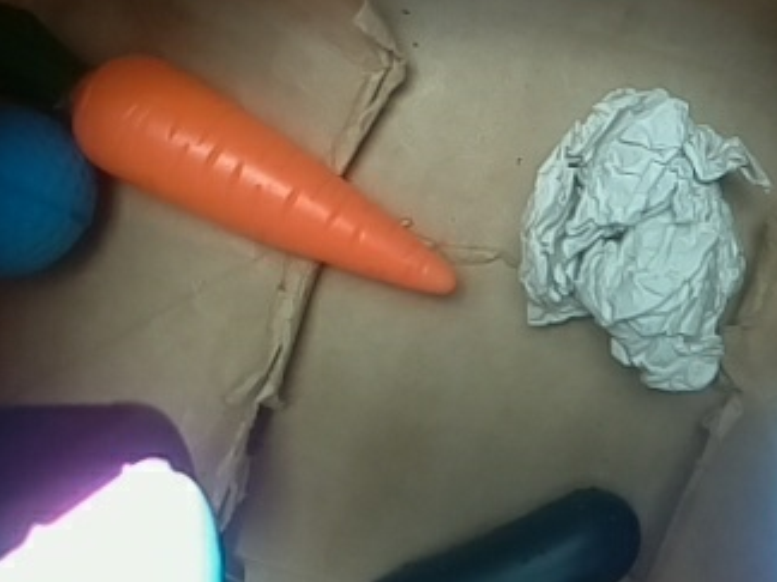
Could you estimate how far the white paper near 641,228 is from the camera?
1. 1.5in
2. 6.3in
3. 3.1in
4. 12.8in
2.
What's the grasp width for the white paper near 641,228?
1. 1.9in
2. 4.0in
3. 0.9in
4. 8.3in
1.
